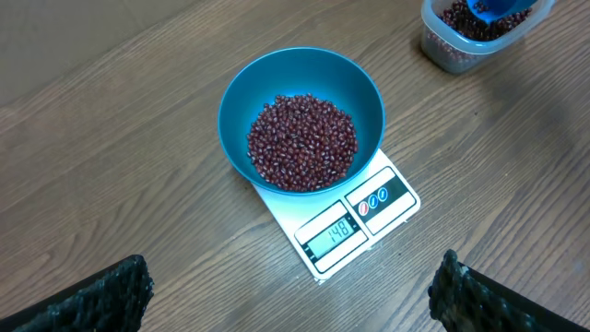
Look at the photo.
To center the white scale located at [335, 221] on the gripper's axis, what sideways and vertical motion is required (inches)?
Right 1.8 in, then down 5.3 in
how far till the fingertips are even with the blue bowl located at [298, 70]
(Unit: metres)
0.294 m
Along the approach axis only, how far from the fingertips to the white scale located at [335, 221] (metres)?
0.210 m
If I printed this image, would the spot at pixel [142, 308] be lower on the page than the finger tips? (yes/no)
Yes
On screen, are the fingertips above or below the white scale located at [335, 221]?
Below
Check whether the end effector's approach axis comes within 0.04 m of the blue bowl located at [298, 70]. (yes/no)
Yes
